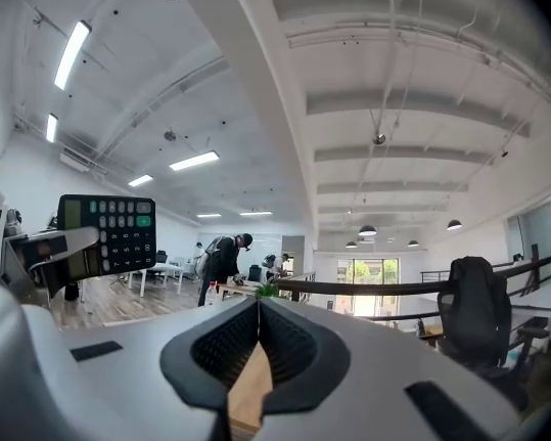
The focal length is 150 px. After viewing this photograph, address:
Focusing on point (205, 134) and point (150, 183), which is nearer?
point (205, 134)

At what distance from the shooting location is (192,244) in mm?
6829

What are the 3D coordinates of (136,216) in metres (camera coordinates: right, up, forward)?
(-0.219, 0.008, 0.189)

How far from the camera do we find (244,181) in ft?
16.440

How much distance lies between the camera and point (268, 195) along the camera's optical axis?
5886 millimetres

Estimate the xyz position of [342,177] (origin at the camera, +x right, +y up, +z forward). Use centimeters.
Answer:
(204.2, 128.5, 446.9)

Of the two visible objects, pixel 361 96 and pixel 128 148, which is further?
pixel 128 148

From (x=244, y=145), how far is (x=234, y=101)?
118.7 cm

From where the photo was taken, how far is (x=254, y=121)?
272.7cm

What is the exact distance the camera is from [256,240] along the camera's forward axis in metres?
6.755

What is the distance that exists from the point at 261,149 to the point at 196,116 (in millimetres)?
1631

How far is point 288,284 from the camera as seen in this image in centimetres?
110.7

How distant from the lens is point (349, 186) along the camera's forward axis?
4774 mm

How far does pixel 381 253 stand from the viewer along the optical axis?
661.1cm

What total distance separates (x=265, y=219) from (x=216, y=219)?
2.383 meters

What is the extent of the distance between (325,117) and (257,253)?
17.924ft

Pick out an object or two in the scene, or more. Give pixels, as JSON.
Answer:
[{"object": "calculator", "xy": [106, 232]}]

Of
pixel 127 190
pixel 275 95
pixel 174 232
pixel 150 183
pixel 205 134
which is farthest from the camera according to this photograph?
pixel 174 232
